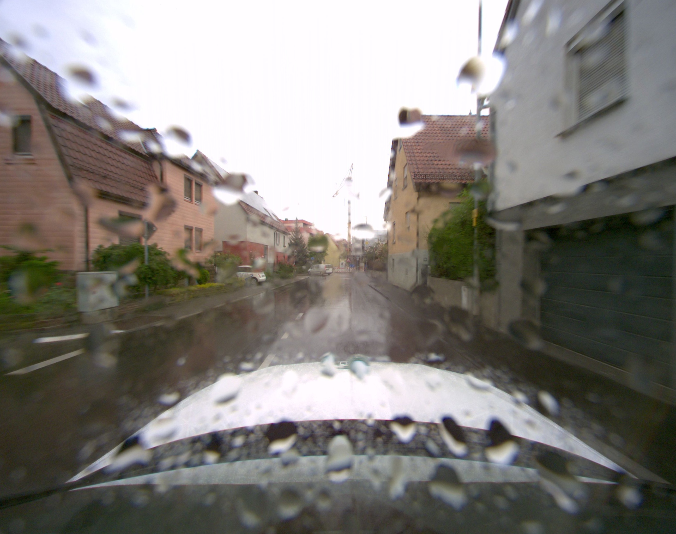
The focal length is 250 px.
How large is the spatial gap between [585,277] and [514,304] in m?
1.33

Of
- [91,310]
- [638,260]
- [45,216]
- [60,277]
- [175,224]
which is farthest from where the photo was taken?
[175,224]

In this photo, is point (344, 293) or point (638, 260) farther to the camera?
point (344, 293)

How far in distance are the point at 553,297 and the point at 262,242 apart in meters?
25.9

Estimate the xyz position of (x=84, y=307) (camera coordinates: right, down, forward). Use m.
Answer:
(-6.54, 1.04, 6.40)

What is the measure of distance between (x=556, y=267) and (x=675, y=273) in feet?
6.25

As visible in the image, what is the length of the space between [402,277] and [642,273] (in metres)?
11.5

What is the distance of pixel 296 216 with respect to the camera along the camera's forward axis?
55.9 m

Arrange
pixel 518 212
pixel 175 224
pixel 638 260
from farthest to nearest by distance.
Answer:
pixel 175 224 > pixel 518 212 > pixel 638 260

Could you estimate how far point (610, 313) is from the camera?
359 cm

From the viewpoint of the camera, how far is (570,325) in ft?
13.9

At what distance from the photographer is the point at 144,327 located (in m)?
6.38

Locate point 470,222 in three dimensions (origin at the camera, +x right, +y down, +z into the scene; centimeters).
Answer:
(328, -109, 646)

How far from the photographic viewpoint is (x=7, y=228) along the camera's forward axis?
845 cm

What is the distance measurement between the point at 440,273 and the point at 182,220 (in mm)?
13480

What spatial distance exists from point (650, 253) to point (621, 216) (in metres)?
0.60

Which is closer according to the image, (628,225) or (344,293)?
(628,225)

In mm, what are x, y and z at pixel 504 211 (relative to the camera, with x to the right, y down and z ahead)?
(3460, -1148, 5410)

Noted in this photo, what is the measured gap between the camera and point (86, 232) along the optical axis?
344 inches

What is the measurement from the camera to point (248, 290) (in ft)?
51.6

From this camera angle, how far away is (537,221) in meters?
4.50

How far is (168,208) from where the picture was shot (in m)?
12.5

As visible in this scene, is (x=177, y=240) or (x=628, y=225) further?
(x=177, y=240)
